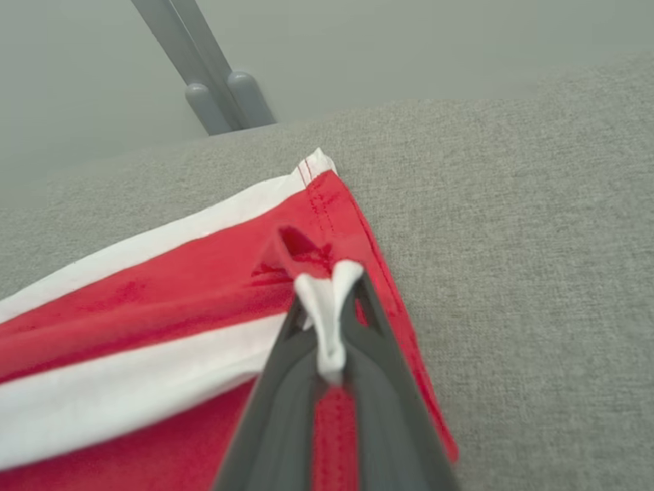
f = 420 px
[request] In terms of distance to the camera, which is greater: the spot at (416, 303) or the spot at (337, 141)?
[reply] the spot at (337, 141)
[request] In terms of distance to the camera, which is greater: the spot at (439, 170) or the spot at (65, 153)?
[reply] the spot at (65, 153)
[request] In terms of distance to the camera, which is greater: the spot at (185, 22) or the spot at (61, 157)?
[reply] the spot at (61, 157)
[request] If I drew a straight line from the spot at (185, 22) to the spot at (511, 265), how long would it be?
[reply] 20.5 inches
